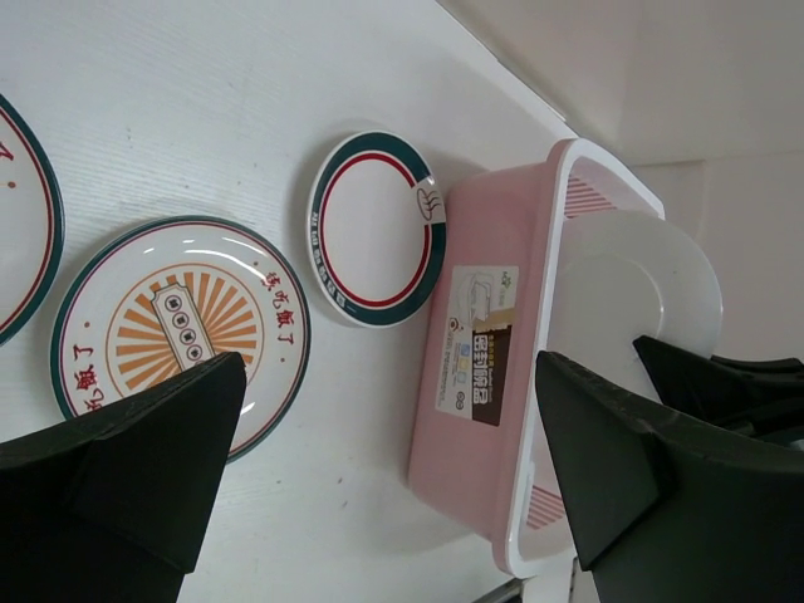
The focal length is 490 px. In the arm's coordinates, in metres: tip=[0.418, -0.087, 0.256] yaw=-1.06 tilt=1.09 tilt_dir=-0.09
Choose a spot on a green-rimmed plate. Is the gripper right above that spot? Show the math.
Green-rimmed plate: pixel (372, 229)
Going straight down, the gripper lands at: (124, 319)
Offset right in the picture ≈ 0.215 m
Offset up in the picture ≈ 0.070 m
Picture right, in the arm's axes = (cos(yaw), sin(yaw)) = (cos(-1.06), sin(-1.06)) = (0.489, -0.872)
Picture up, in the arm's axes = (-sin(yaw), cos(yaw)) = (0.872, 0.489)
Move = offset right * picture right + offset up * picture up = 0.215 * (0.489, -0.872) + 0.070 * (0.872, 0.489) = (0.166, -0.153) m
Goal = tip + move = (0.418, -0.087) + (0.166, -0.153) = (0.584, -0.240) m
Distance to move = sqrt(0.166^2 + (-0.153)^2) = 0.226 m
Lined up (within 0.02 m)? 0.226 >= 0.02, so no
